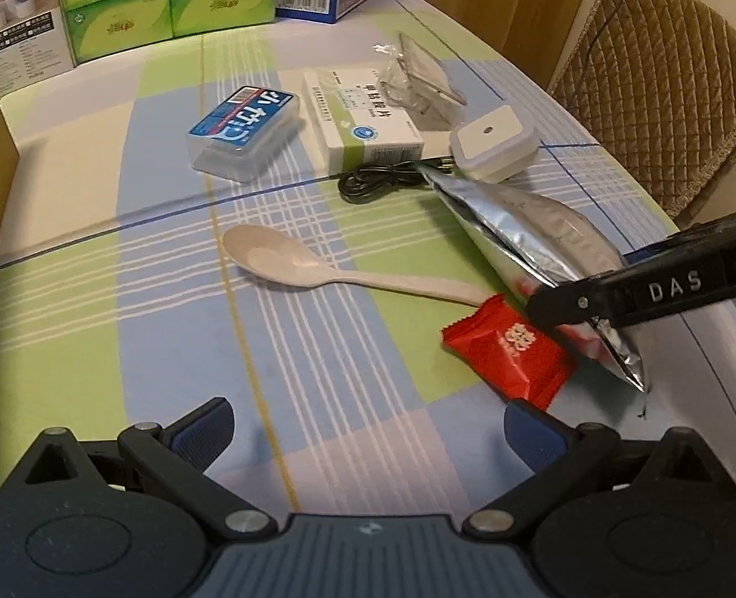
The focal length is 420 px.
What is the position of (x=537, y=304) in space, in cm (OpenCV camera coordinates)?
(8.3, 0.2, 19.4)

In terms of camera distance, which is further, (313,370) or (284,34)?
(284,34)

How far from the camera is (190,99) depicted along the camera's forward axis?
326 millimetres

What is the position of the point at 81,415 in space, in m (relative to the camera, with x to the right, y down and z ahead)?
(-0.147, 0.060, 0.171)

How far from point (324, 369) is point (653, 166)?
0.773 meters

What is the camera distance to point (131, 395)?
0.183 m

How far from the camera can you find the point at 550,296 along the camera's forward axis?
185 mm

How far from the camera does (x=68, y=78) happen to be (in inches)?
13.60

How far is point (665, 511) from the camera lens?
0.051 m

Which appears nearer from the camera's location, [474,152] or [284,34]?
[474,152]

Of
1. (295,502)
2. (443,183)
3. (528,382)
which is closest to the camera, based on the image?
(295,502)

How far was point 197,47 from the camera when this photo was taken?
1.274 ft

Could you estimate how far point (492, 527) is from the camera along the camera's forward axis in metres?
0.058

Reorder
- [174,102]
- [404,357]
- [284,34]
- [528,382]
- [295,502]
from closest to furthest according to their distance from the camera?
[295,502] < [528,382] < [404,357] < [174,102] < [284,34]

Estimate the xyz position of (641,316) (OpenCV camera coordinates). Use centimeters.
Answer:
(10.2, 0.6, 13.1)

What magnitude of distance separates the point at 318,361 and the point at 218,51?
1.239 ft

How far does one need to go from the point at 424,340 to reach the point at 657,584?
0.186 meters

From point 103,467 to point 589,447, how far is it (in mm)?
113

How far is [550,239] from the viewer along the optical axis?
0.670ft

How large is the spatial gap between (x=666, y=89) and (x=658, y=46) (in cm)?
8.9

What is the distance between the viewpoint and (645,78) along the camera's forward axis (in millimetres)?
589

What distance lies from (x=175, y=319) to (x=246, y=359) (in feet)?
0.158

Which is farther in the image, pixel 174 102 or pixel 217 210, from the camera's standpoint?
pixel 174 102
